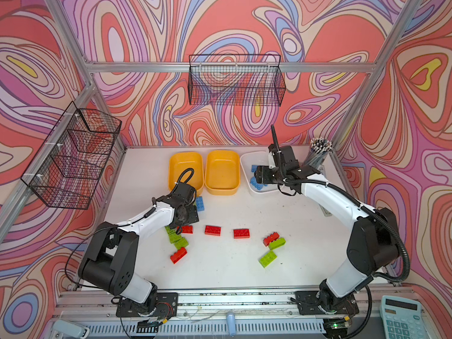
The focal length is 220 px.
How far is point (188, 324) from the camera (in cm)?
71.2
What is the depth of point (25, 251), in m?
0.640
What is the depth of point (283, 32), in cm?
86.5
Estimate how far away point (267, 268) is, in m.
0.825
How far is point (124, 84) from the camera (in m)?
1.003
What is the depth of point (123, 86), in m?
1.009
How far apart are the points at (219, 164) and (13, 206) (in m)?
0.798
